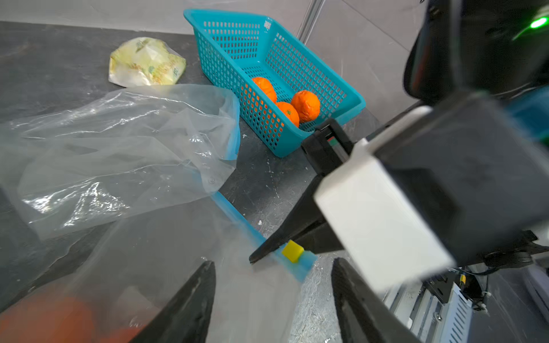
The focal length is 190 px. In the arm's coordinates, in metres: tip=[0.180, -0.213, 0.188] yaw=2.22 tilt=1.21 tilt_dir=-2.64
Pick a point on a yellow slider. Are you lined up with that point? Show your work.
Yellow slider: at (292, 250)
Spot straight below the gripper: (274, 273)
Offset right in the image ≈ 0.014 m
Offset up in the image ≈ 0.014 m
Image right, in the arm's axes = (cos(yaw), sin(yaw)) = (cos(2.22), sin(2.22)) = (-0.605, 0.797)
Image up, in the arm's axes = (-sin(yaw), cos(yaw)) = (-0.797, -0.605)
Move = offset right · image right + offset up · image up = 0.014 · (-0.605, 0.797) + 0.014 · (-0.797, -0.605) = (-0.020, 0.003) m
Target = tip + move = (0.180, -0.213) + (-0.020, 0.003) = (0.160, -0.210) m
Length of the move = √((-0.020)² + 0.003²) = 0.02022 m
Lined up (within 0.02 m)? 0.02022 ≥ 0.02, so no
